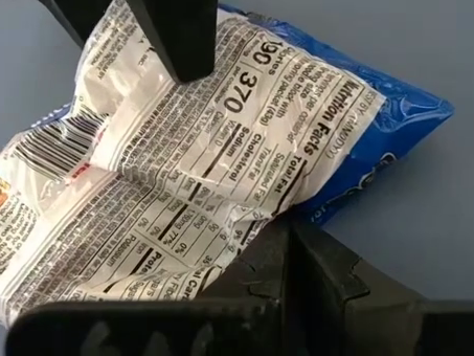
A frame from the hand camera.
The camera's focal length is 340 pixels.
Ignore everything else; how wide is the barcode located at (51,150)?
2 centimetres.
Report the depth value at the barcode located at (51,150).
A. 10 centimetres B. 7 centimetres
A
